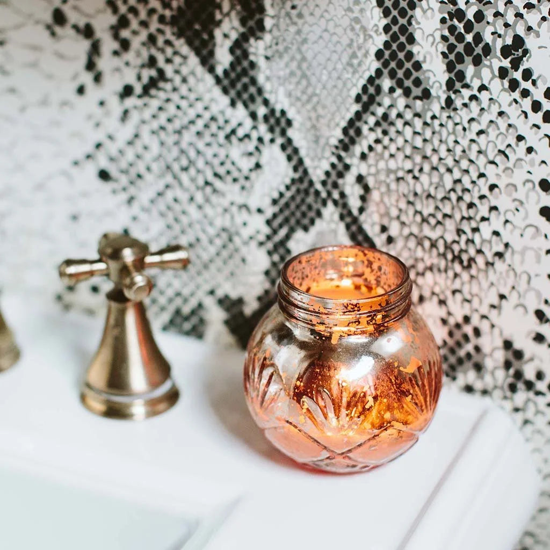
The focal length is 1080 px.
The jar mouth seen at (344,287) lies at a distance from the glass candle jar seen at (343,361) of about 2.6 inches.
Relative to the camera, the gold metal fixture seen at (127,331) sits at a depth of 22.3 inches.
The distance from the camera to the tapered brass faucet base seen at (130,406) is 22.5 inches.
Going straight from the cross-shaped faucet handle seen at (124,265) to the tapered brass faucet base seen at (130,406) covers 3.0 inches.
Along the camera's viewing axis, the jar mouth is 21.7 inches out.
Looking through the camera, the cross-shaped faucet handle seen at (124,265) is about 21.7 inches away.
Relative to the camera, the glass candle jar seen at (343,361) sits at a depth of 19.5 inches.
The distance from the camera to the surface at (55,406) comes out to 22.9 inches.
